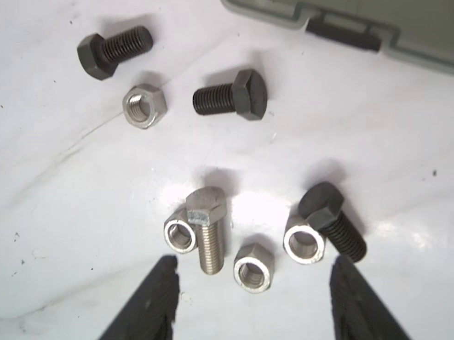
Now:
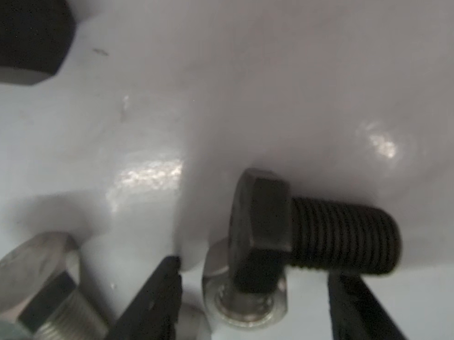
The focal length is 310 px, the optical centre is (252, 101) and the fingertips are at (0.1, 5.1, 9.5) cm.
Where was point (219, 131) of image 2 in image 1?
[310, 160]
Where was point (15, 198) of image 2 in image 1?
[205, 165]
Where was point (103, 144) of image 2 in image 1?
[256, 151]
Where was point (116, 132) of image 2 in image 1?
[264, 147]
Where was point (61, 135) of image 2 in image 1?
[240, 142]
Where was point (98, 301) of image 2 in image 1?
[223, 231]
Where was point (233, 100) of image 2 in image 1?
[320, 148]
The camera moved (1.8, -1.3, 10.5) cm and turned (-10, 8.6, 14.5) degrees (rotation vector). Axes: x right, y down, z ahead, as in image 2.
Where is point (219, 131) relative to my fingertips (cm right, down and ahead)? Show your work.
In image 1: (310, 160)
Lens distortion: small
Corrected for the turn = (310, 160) rotated by (10, -8.6, -14.5) degrees = (268, 95)
Shift in x = 268 - 219 = 49 px
Pixels from centre = 268 - 252 = 16 px
Depth = (focal length × move right - pixels from centre × move ahead) / shift = (310 × 1.8 - 16 × 10.5) / 49 = (558 - 168) / 49 = 390 / 49 = 8.0 cm
Right of the camera = (x - centre x) × depth / focal length = (219 - 252) × 8.0 / 310 = -0.9 cm
Down from the camera = (y - centre y) × depth / focal length = (131 - 101) × 8.0 / 310 = 0.8 cm
From the fingertips = (right, down, depth) - fingertips = (-0.9, 0.8, 8.0) - (0.1, 5.1, 9.5) = (-1.0, -4.3, -1.5) cm
Between the fingers? no
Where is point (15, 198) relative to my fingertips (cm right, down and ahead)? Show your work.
In image 1: (205, 165)
Lens distortion: small
Corrected for the turn = (205, 165) rotated by (10, -8.6, -14.5) degrees = (169, 127)
Shift in x = 169 - 15 = 154 px
Pixels from centre = 169 - 252 = -83 px
Depth = (focal length × move right - pixels from centre × move ahead) / shift = (310 × 1.8 - (-83) × 10.5) / 154 = (558 - (-871.5)) / 154 = 1429.5 / 154 = 9.3 cm
Right of the camera ≈ -7.1 cm
Down from the camera ≈ 2.7 cm
From the fingertips = (right, down, depth) - fingertips = (-7.1, 2.7, 9.3) - (0.1, 5.1, 9.5) = (-7.2, -2.4, -0.2) cm
Between the fingers? no
